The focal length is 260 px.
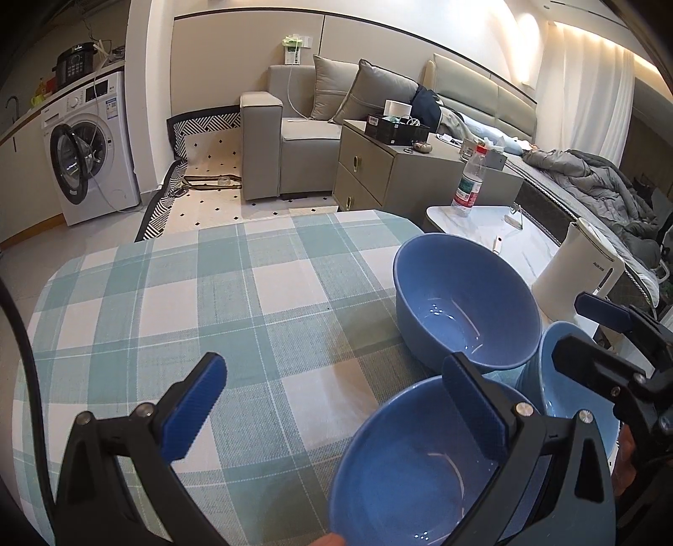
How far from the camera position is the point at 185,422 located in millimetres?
66

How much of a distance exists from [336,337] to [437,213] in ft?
1.87

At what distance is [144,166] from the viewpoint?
104.5 centimetres

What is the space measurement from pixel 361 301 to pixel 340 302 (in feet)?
0.08

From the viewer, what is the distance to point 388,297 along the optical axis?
1.021 ft

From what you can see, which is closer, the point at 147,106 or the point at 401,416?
the point at 401,416

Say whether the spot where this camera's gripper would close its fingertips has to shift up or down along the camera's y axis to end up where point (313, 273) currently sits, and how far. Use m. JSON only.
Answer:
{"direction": "up", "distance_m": 0.042}

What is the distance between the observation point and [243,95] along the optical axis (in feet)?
3.89

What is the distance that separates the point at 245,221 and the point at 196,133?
3.236ft

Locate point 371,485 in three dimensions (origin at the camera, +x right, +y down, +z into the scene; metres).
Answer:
(0.027, 0.148, 0.139)

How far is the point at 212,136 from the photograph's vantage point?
1500 millimetres

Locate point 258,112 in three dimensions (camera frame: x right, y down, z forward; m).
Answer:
(-0.325, -0.716, 0.904)

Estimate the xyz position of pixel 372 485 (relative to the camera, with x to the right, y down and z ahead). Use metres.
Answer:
(0.028, 0.148, 0.139)

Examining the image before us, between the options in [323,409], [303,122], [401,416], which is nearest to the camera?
[401,416]

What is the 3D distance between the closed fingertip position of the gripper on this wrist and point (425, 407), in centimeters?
8.7

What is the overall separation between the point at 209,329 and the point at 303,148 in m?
1.09

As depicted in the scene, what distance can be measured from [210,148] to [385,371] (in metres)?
1.94

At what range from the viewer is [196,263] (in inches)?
12.20

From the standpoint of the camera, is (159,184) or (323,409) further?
(159,184)

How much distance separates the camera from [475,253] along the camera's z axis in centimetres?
27.3

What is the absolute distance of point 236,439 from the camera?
0.17m

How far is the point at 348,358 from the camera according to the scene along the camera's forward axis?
0.811 ft

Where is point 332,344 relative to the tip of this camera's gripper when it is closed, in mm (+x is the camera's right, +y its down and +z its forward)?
(-1, 32, 126)

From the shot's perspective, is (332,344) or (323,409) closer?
(323,409)

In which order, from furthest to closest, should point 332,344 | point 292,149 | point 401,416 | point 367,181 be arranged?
point 292,149 → point 367,181 → point 332,344 → point 401,416

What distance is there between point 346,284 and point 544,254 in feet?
2.59

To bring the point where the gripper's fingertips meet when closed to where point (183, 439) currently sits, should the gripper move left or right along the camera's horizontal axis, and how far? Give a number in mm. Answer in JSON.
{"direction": "left", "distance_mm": 50}
